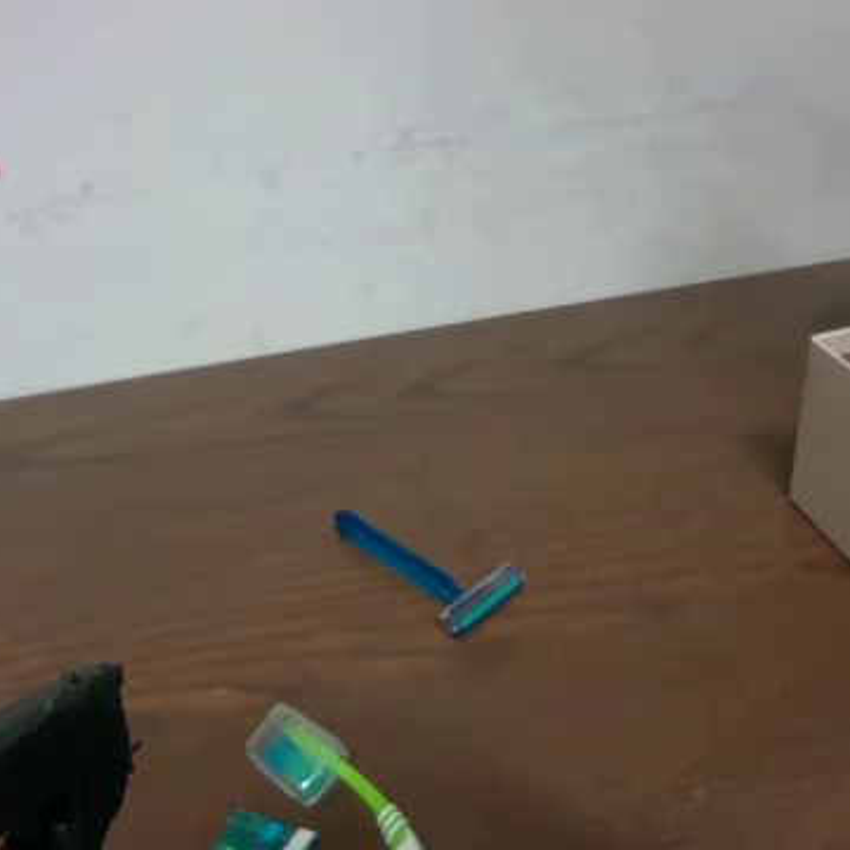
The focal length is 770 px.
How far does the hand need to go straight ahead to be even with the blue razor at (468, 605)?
Approximately 19.6 centimeters.

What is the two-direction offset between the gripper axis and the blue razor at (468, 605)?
Left: 0.4 centimeters, then down: 14.5 centimeters.

